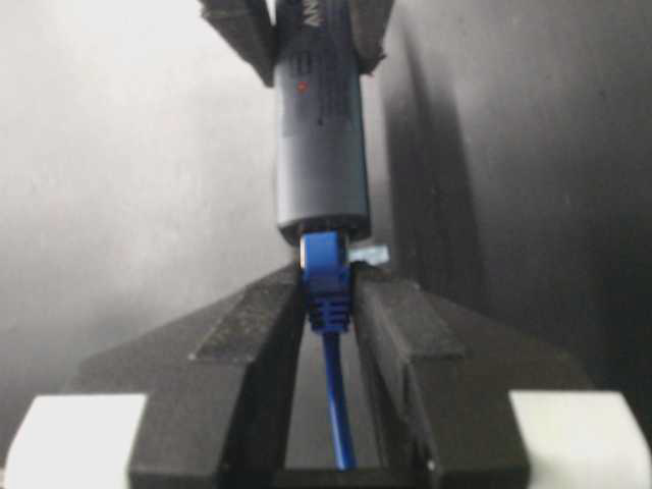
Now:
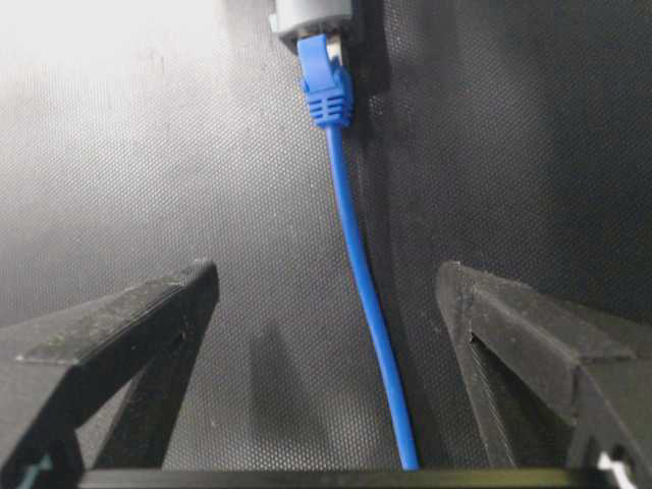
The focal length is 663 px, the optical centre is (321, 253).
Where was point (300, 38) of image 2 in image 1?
moved
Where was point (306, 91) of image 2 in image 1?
moved
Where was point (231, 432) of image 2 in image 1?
out of view
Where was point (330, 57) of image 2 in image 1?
moved
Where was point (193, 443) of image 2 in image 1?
out of view
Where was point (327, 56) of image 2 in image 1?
moved
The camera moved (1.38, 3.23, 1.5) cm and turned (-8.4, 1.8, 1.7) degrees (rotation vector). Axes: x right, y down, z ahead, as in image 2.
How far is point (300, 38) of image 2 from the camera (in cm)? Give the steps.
Same point in image 1: it moved, so can't triangulate
Depth by eye ≈ 17.6 cm
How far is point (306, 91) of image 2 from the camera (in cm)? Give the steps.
Same point in image 1: it moved, so can't triangulate
Depth by eye ≈ 16.9 cm
